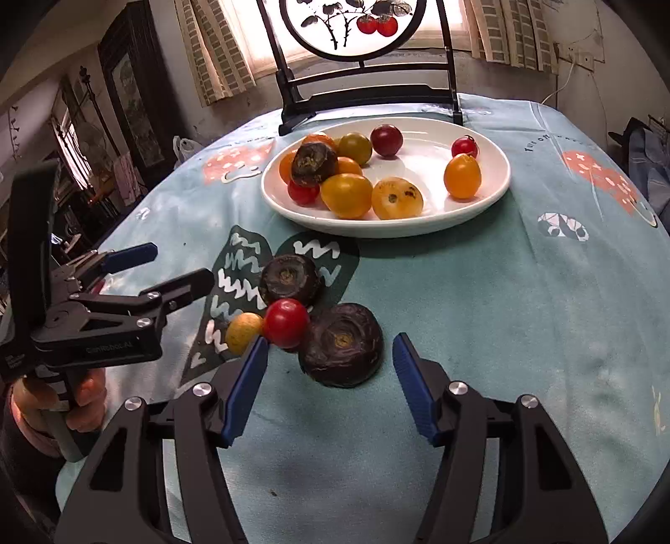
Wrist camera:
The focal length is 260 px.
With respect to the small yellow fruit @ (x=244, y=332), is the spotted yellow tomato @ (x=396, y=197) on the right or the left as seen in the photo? Right
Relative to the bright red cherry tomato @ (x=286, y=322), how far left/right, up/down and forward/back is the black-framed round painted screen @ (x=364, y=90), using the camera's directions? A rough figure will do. 9 cm right, 39 cm up, 28 cm forward
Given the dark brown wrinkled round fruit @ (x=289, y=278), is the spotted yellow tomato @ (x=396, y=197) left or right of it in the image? Right
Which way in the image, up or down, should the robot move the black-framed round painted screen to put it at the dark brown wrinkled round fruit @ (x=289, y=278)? Down
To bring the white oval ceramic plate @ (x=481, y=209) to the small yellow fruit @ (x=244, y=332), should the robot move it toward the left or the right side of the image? Left
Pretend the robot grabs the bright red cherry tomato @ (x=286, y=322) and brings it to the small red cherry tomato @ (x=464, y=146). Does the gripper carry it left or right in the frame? Right
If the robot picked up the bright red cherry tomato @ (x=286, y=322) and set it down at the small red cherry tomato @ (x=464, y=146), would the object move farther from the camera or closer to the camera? Farther
